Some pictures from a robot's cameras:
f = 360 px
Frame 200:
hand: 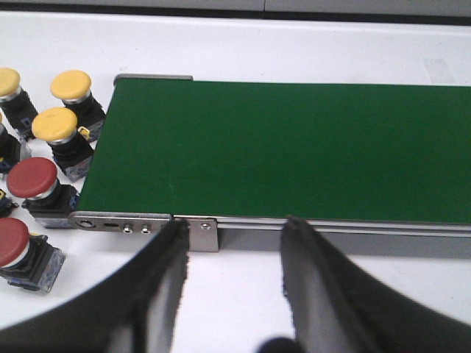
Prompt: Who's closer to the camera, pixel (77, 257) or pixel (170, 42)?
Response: pixel (77, 257)

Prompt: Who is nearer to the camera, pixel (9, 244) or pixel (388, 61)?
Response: pixel (9, 244)

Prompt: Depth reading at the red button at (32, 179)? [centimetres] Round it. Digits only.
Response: 29

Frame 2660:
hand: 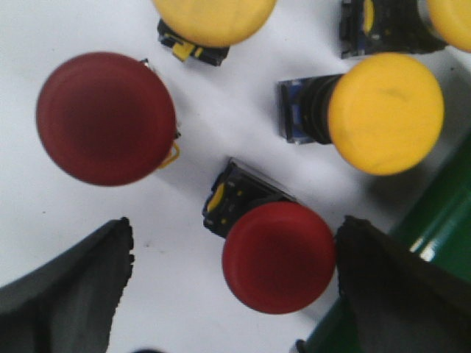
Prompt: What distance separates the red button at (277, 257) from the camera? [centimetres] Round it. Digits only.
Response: 12

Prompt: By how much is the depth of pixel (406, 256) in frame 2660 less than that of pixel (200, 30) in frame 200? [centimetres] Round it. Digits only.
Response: 43

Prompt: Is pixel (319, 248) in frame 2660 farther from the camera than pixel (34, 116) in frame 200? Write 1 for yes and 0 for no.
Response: 0

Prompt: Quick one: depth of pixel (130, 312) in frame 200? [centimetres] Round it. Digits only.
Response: 7

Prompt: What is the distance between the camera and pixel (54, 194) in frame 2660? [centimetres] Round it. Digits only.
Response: 18

